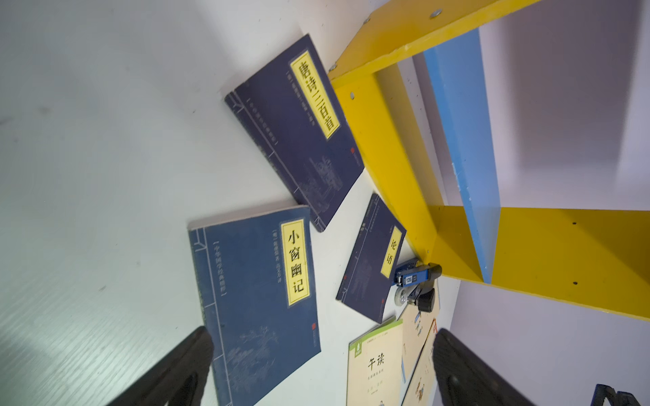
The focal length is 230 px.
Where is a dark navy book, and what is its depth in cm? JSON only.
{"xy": [285, 106], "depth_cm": 26.4}
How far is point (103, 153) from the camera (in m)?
0.162
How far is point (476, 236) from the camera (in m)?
0.407
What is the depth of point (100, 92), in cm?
16.0
